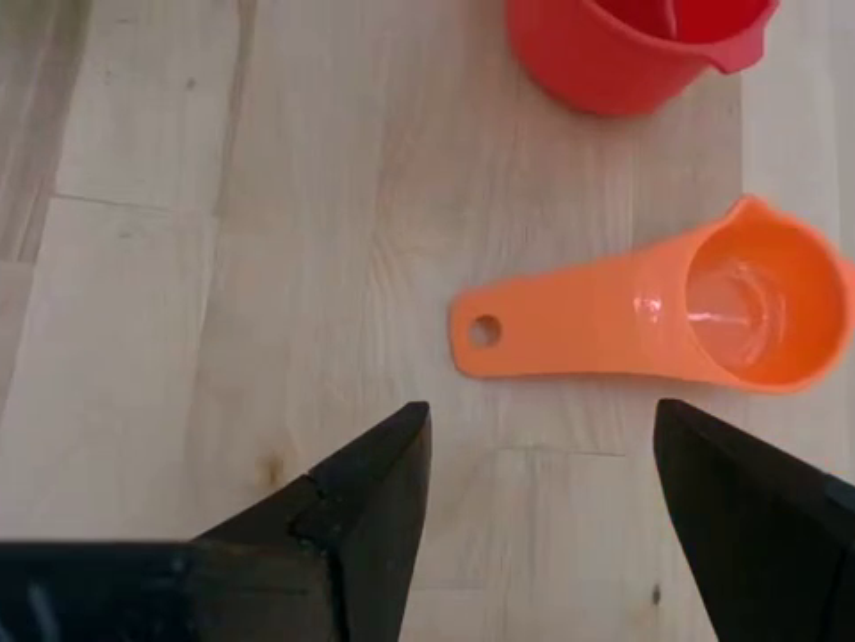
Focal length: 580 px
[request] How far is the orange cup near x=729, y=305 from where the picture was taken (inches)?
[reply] roughly 8.1 inches
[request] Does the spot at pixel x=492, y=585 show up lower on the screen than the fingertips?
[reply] yep
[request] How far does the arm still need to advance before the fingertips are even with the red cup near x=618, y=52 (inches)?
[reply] roughly 3.6 inches
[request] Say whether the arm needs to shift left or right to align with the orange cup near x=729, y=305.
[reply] right
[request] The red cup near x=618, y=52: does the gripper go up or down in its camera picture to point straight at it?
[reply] up
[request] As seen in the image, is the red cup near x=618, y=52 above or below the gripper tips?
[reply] above
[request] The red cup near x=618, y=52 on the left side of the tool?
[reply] nope
